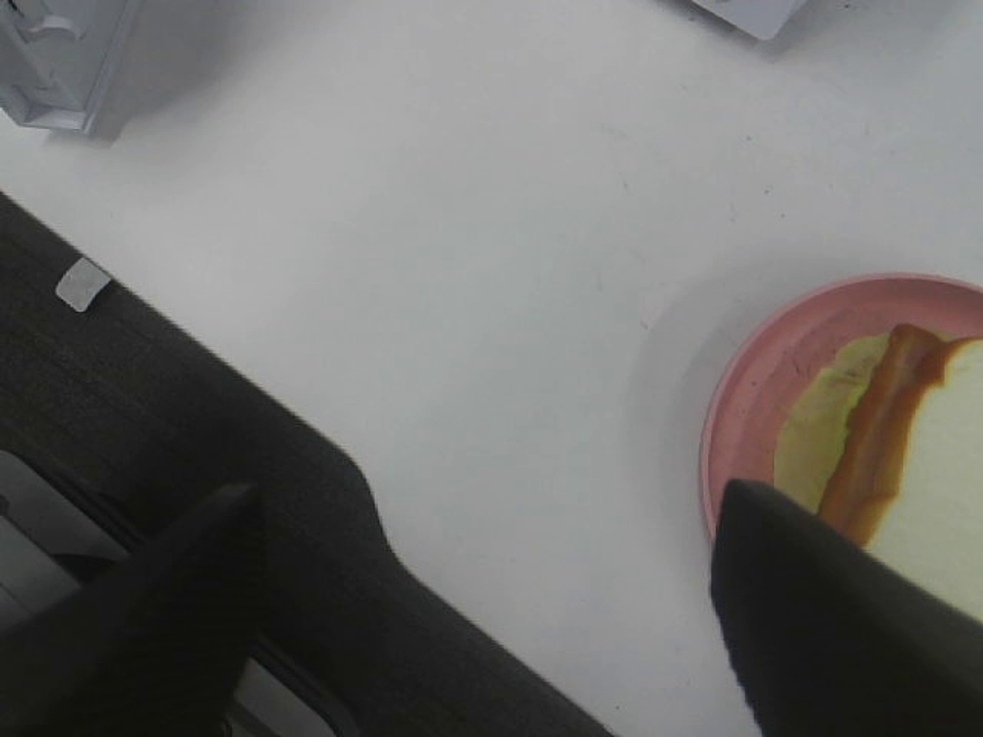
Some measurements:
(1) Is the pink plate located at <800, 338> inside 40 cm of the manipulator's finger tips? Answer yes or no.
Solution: yes
